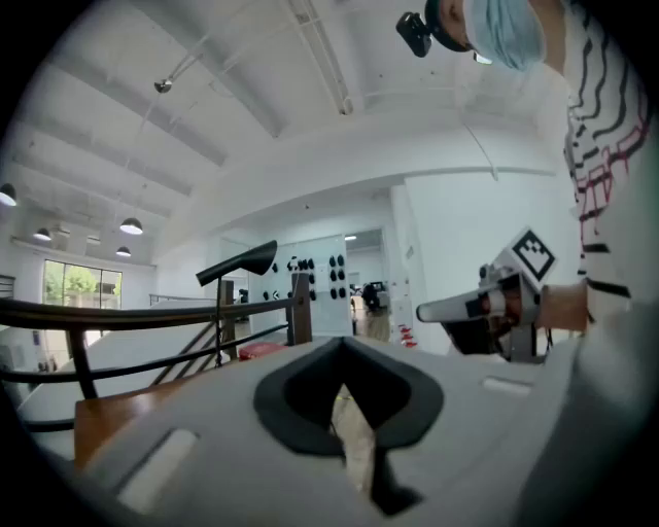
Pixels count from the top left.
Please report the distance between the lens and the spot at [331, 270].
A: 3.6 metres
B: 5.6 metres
A
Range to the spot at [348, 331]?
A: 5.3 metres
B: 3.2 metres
B
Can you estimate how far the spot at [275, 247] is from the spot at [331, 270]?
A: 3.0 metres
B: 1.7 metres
A
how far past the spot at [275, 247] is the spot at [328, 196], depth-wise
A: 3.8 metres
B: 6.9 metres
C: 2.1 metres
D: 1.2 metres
D
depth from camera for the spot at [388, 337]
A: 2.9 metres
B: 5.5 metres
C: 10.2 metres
A
